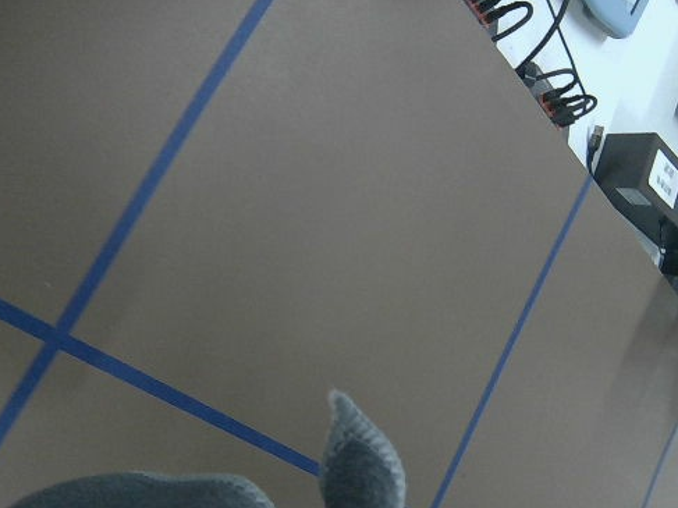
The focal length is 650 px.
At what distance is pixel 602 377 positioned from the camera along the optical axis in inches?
30.37

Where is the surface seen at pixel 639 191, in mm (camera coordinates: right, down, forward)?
(393, -82, 853)

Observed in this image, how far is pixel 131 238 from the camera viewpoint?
408 mm

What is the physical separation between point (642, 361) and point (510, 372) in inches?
10.41

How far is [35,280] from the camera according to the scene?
0.376m

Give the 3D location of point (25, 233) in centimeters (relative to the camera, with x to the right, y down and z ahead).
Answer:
(-18.1, -1.2, 36.9)

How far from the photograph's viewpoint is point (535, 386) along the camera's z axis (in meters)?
0.692

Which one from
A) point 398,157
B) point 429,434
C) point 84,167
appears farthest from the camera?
point 429,434

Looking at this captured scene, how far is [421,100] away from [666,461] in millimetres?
665

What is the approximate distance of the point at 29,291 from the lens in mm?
375

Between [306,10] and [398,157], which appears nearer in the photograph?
[306,10]

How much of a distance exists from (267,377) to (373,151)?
0.196 meters

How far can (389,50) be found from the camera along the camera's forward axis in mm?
515

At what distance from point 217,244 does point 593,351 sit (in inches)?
19.67

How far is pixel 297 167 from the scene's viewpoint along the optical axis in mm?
476

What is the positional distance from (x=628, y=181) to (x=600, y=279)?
0.617 feet

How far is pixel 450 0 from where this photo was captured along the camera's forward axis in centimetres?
54.7

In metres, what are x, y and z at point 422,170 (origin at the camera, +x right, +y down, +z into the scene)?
(0.071, -0.072, 0.553)

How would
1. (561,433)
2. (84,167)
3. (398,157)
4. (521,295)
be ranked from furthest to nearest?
(561,433)
(521,295)
(398,157)
(84,167)

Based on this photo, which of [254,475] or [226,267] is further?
[254,475]

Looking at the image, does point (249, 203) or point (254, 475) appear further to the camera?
point (254, 475)

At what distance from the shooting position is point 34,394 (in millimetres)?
383

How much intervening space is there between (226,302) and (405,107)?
220 mm
